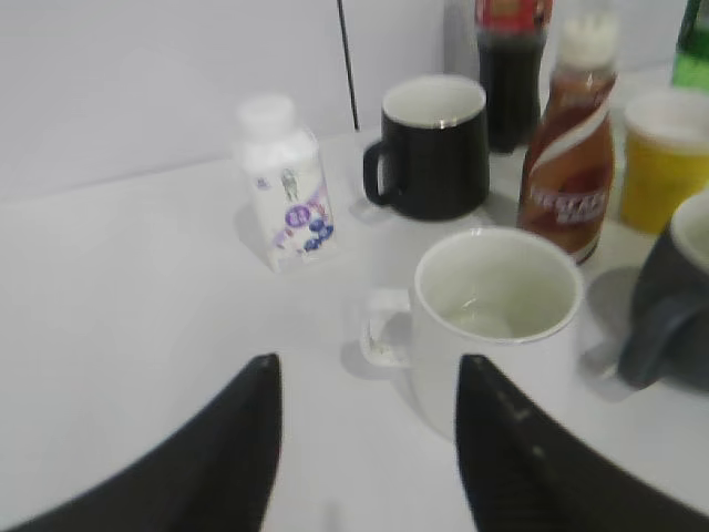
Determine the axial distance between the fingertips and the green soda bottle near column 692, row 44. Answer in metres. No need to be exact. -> Around 0.34m to go.
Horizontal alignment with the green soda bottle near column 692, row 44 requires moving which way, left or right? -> Pretty sure it's right.
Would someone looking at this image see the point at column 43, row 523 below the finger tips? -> Yes.
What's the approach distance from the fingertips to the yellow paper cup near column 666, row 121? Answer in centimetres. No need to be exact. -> 31cm ahead.
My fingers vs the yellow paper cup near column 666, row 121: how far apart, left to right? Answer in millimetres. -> Estimate: 222mm to the right.
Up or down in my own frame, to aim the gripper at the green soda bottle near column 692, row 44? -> Go up.
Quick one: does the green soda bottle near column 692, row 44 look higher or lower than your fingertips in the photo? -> The green soda bottle near column 692, row 44 is higher in the photo.
